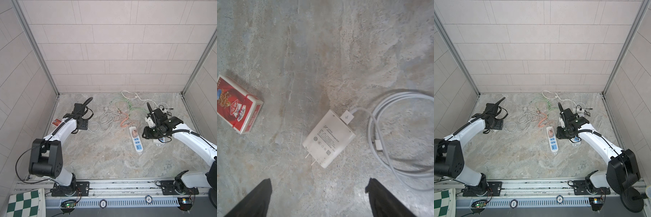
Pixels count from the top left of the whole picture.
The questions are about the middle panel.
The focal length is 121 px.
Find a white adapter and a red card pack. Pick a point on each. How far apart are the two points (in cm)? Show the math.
White adapter: pixel (329, 138), depth: about 15.4 cm
Red card pack: pixel (235, 104), depth: about 19.8 cm
Offset across the image: about 15.6 cm
Depth offset = 19.8 - 15.4 = 4.4 cm
Distance = sqrt(offset across the image^2 + depth offset^2) = sqrt(15.6^2 + 4.4^2) = 16.2 cm
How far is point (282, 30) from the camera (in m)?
0.194
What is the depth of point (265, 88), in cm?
20.4
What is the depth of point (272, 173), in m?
0.205
